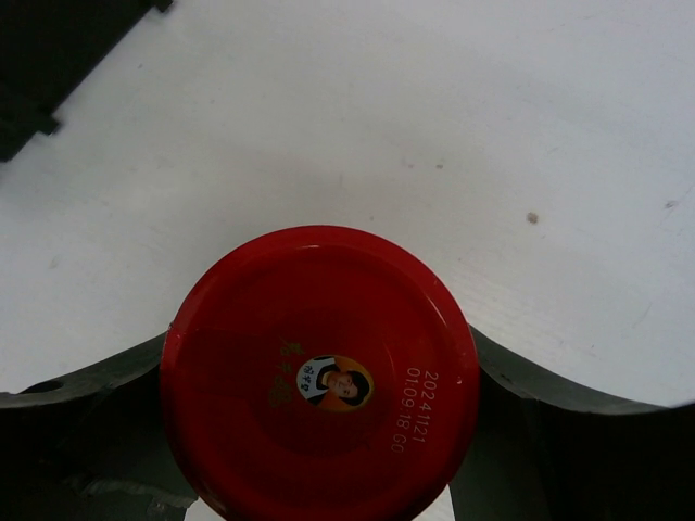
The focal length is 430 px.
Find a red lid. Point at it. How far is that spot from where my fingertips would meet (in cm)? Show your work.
Where the fingertips would meet: at (329, 314), depth ≈ 14.9 cm
Red lid: at (319, 364), depth ≈ 8.6 cm
Forward = object depth − fingertip depth = 8.6 − 14.9 = -6.3 cm
Right of the fingertips ≈ 0.1 cm
Down from the fingertips ≈ 0.3 cm
Distance = √(forward² + right² + down²) = √((-6.3)² + 0.1² + 0.3²) = 6.3 cm
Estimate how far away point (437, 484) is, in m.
0.084
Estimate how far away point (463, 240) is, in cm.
22.2
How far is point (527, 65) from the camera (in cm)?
22.8
